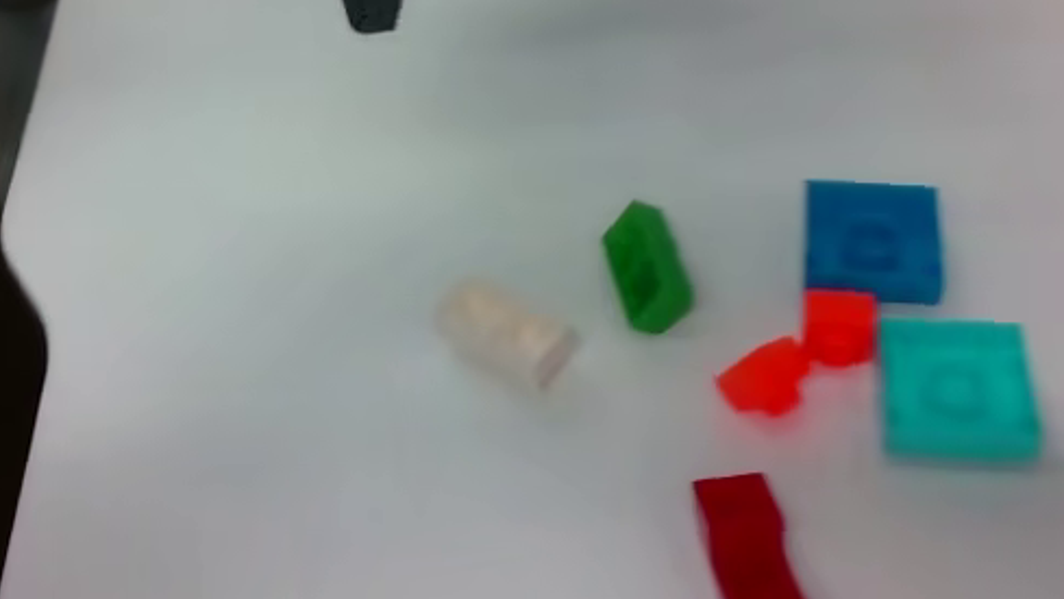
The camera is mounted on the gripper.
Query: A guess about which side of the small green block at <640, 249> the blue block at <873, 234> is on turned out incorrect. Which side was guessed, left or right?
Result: left
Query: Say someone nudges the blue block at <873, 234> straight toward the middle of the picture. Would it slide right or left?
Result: left
